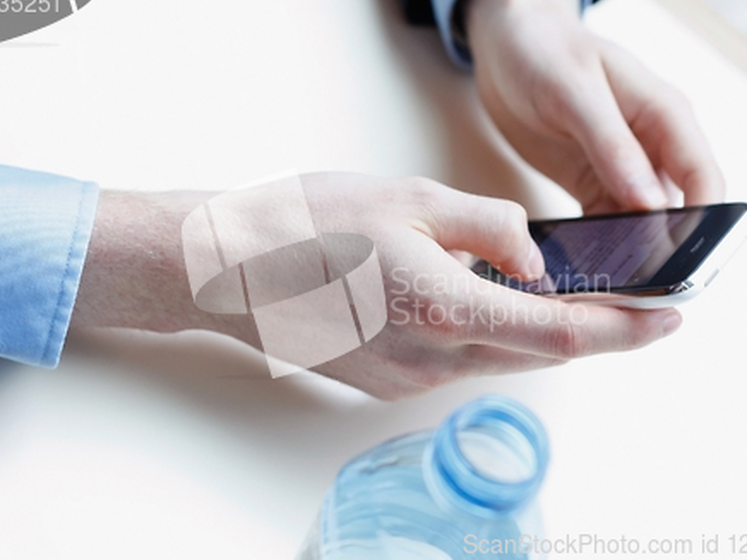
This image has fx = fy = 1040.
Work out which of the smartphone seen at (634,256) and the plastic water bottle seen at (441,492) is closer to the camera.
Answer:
plastic water bottle
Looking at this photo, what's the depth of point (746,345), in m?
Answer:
0.442
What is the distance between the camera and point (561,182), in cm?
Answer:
47.7
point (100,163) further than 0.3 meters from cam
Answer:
yes
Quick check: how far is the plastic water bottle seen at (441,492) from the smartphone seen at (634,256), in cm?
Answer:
14.2
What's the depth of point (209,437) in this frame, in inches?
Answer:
13.8
